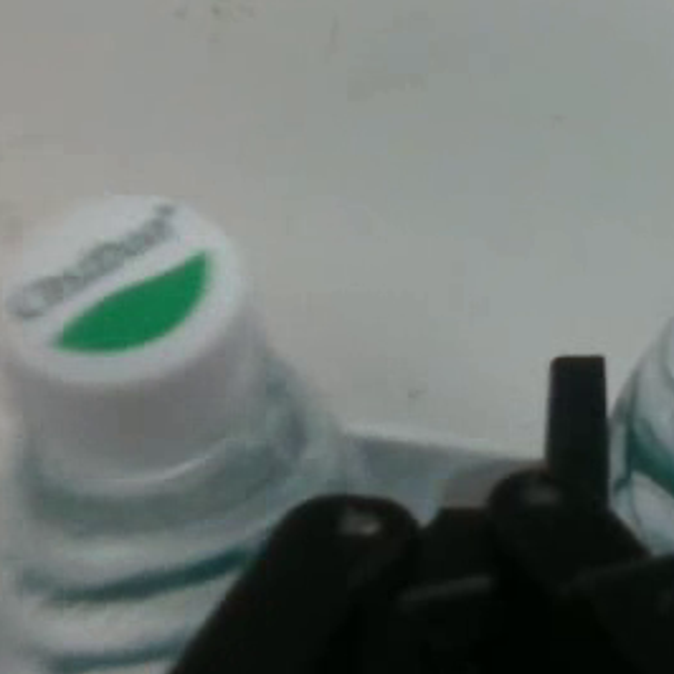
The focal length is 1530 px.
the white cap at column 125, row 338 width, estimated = 3.0 centimeters
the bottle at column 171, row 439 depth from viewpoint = 19.1 centimeters
